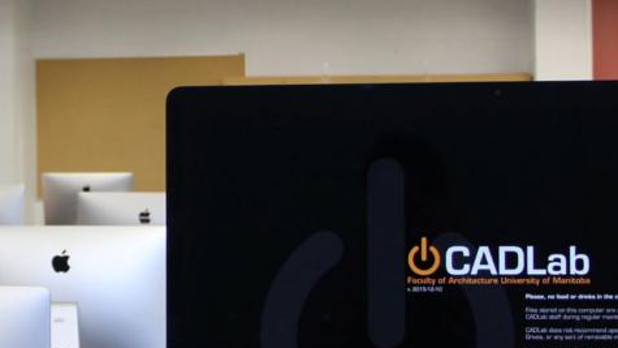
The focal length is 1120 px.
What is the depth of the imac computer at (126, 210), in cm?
370.3
